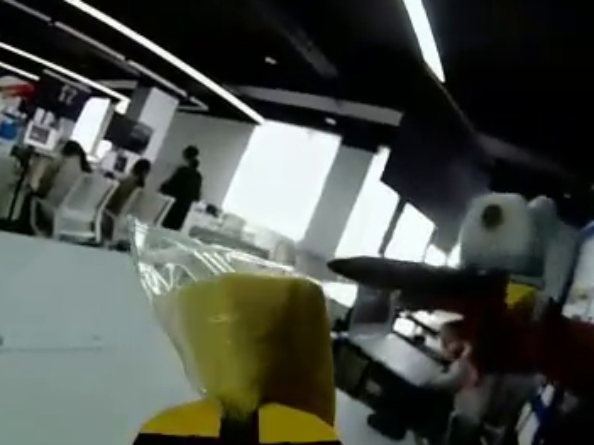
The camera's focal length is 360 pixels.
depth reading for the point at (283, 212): 5.15 metres.
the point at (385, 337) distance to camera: 1.08 metres.
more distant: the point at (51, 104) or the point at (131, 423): The point at (51, 104).
